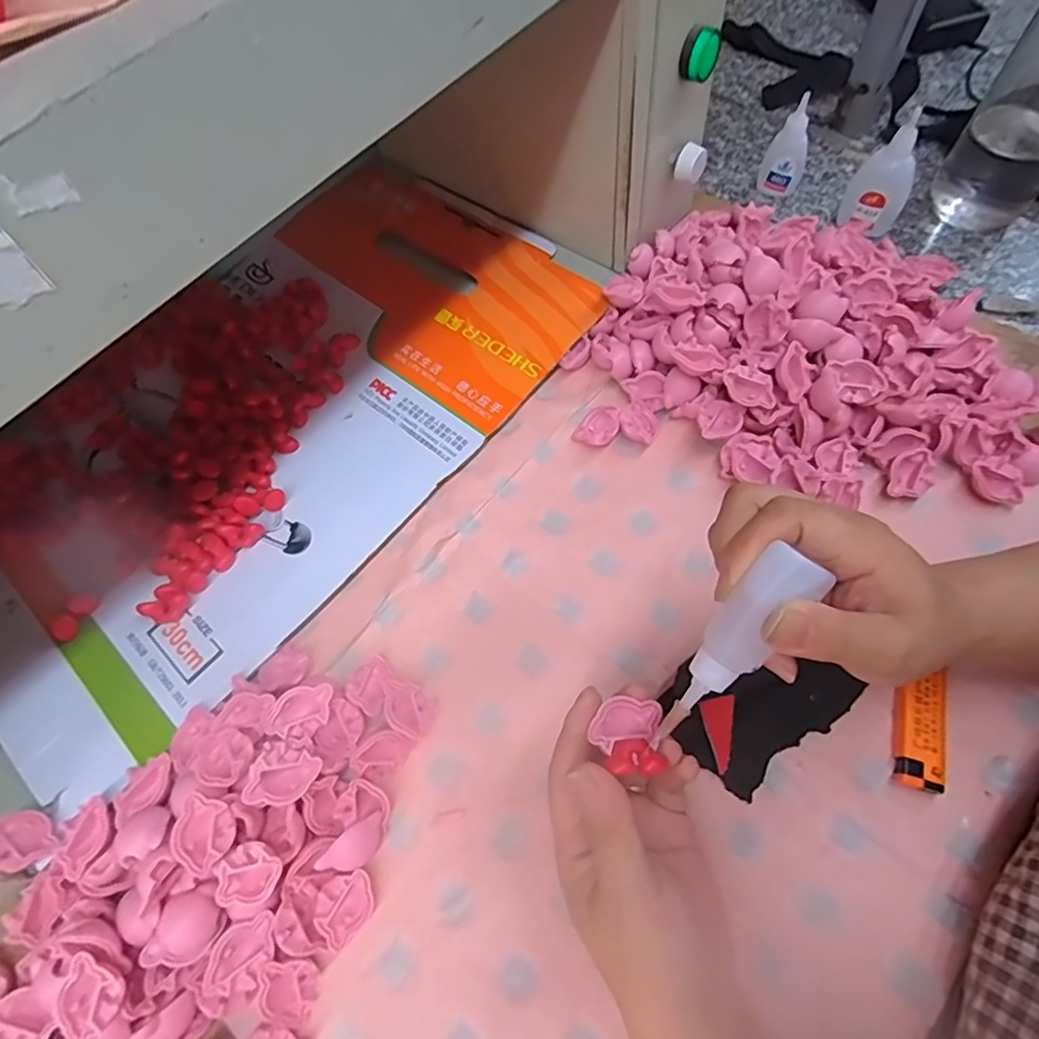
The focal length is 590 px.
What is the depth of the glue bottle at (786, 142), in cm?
49.4
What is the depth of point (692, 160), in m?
0.423
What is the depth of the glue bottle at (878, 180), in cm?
46.1
